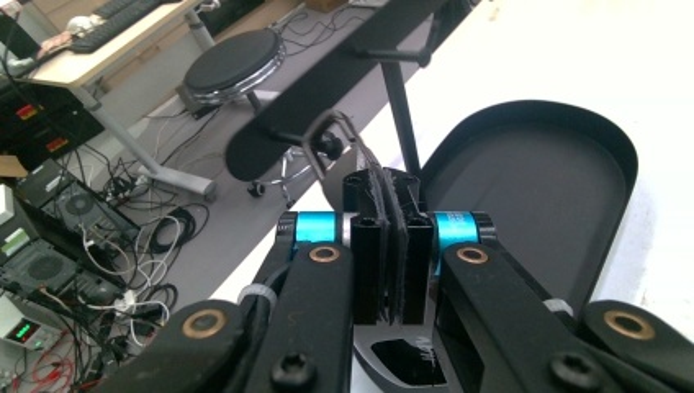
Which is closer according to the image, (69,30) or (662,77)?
(662,77)

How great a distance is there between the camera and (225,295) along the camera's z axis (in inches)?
13.95

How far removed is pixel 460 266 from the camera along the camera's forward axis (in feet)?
0.236

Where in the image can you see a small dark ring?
(329,136)

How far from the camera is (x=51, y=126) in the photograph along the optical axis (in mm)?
1917

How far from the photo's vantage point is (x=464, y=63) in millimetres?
471

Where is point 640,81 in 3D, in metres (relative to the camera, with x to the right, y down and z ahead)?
(0.301, -0.119, 0.361)

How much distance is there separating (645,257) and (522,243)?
80mm

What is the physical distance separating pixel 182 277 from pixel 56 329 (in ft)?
1.542

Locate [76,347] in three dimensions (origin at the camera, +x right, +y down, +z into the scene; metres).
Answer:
(-0.888, 0.496, 1.154)

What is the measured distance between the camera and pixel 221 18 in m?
2.206

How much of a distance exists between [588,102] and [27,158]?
2477 millimetres

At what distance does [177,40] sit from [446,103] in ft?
4.760

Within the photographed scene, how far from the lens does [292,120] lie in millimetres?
165

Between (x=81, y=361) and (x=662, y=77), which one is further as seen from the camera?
(x=81, y=361)

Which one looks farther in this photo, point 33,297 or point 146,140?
point 146,140

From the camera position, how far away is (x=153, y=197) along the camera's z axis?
157.8cm

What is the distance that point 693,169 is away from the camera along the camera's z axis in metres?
0.285

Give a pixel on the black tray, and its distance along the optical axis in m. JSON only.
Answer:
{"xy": [540, 189], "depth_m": 0.313}
